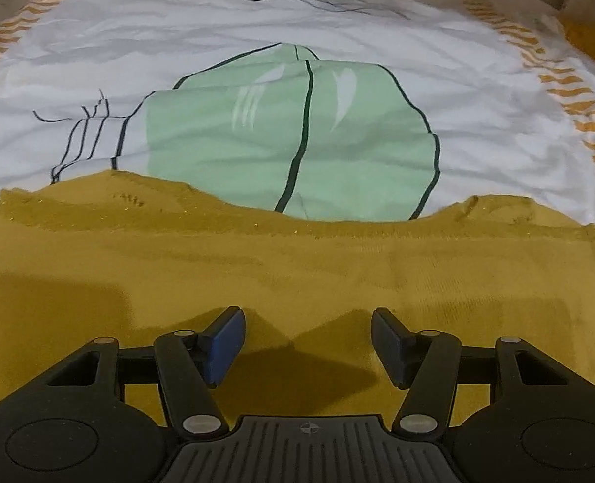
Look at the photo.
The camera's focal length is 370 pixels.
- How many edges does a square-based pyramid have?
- Eight edges.
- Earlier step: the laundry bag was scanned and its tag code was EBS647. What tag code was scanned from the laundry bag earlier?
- The laundry bag's tag code was EBS647.
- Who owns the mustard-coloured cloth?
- The photo can't tell me that.
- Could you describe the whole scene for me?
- A mustard-coloured piece of fabric lies across white printed fabric with a pale green shape, black lines and orange stripes near the edges. Two black gripper fingers reach in from the bottom of the view, and shadows fall on the mustard cloth.
- What's the range from the camera to the mustard knit garment near [294, 268] (mm)? No need to be exact.
- Roughly 180 mm
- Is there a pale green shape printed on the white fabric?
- Yes, there is.
